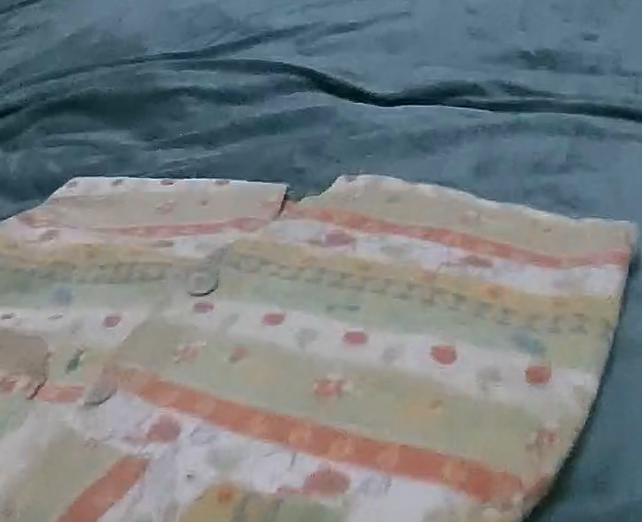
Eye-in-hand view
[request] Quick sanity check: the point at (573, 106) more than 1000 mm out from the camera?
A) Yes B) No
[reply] B)
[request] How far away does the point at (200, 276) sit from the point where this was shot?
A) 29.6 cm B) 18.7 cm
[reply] A)
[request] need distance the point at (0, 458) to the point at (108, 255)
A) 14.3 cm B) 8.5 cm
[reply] A)
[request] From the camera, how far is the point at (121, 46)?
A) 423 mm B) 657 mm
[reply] B)
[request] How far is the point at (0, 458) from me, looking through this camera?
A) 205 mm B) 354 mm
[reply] A)
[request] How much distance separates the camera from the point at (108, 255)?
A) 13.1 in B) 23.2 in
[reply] A)
